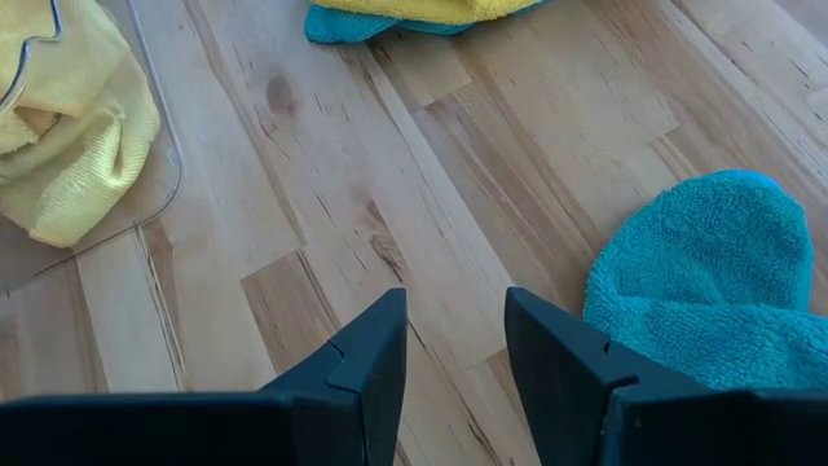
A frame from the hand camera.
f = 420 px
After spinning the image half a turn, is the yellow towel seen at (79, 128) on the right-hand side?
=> yes
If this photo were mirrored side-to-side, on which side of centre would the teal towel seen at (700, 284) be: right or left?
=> left
